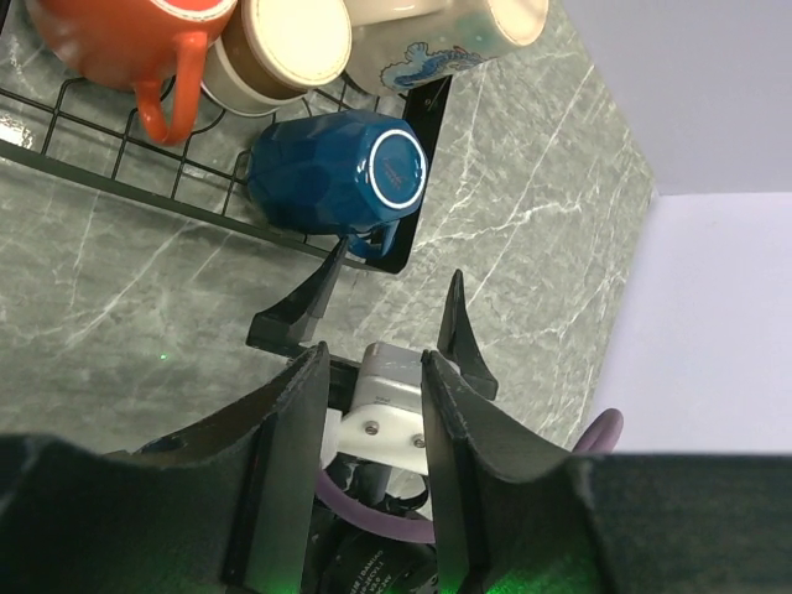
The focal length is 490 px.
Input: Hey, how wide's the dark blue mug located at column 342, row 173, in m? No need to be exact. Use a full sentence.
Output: The physical width of the dark blue mug located at column 342, row 173 comes out to 0.08 m.
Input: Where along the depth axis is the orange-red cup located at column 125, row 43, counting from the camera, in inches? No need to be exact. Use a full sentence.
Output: The orange-red cup located at column 125, row 43 appears at a camera distance of 9 in.
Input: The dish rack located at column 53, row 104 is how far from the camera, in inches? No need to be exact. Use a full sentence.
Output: The distance between the lens and the dish rack located at column 53, row 104 is 11 in.
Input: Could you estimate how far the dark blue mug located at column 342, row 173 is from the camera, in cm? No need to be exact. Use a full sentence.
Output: The distance from the camera to the dark blue mug located at column 342, row 173 is 28 cm.
